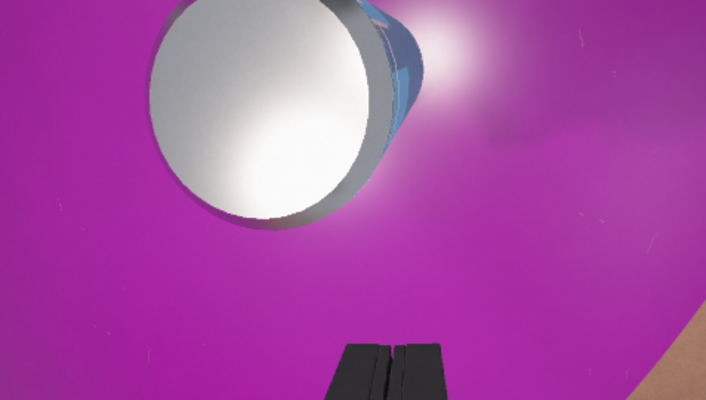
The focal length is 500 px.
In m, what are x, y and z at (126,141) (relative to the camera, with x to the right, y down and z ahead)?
(-0.123, -0.030, 0.249)

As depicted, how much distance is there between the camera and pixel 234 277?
10.23 inches

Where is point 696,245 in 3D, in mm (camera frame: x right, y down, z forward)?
(174, 25, 209)

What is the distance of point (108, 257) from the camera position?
0.898 feet

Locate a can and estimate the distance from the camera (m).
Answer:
(277,94), 0.088 m

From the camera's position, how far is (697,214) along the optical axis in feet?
0.672

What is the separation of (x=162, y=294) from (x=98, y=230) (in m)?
0.053

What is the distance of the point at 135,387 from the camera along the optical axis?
0.304 meters

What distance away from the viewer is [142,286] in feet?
0.901

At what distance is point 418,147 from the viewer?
22.2cm

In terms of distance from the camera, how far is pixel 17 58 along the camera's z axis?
24.9 cm

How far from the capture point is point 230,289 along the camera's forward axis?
263 millimetres
